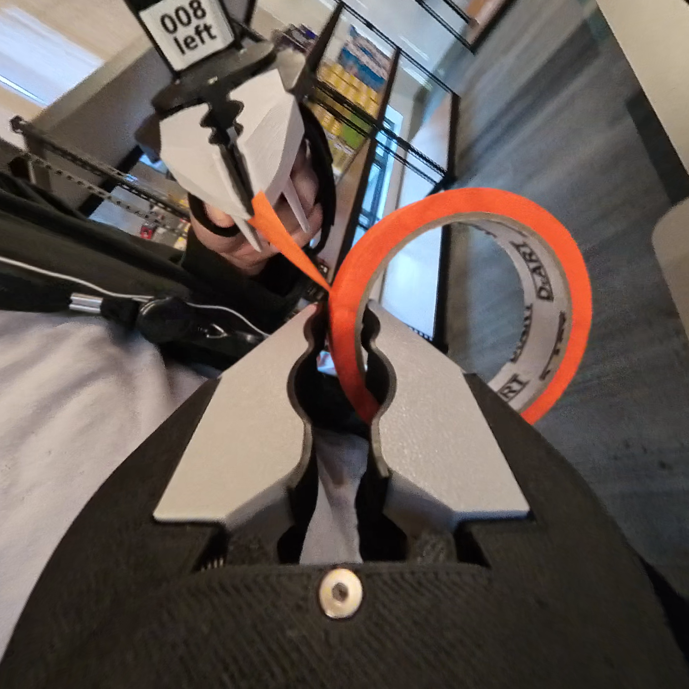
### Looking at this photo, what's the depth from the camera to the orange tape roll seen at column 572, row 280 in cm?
12.9 cm.

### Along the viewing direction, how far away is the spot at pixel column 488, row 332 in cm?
156.1 cm.

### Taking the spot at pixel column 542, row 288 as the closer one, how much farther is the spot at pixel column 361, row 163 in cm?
189.0 cm.

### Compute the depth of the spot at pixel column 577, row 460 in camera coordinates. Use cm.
102.2 cm.

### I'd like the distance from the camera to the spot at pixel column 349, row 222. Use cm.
176.4 cm.

